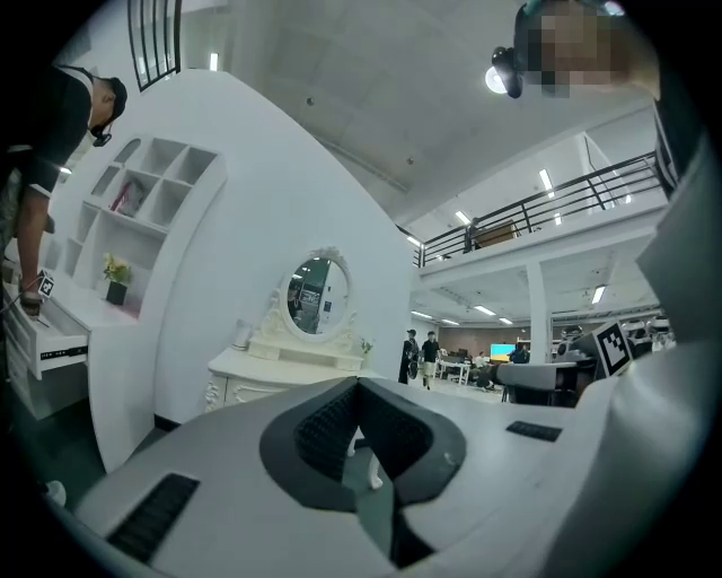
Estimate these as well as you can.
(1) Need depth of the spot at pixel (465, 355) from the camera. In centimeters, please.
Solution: 625.4 cm, roughly.
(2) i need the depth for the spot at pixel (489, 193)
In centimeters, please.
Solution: The depth is 408.7 cm.
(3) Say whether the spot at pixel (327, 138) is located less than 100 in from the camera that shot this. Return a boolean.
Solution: false
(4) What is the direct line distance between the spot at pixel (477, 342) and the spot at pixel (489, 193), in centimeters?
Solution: Close to 587.7 cm.
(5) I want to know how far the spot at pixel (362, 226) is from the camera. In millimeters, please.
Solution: 1563 mm from the camera.
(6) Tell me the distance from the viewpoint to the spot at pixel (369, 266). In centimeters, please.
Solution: It's roughly 152.5 cm from the lens.
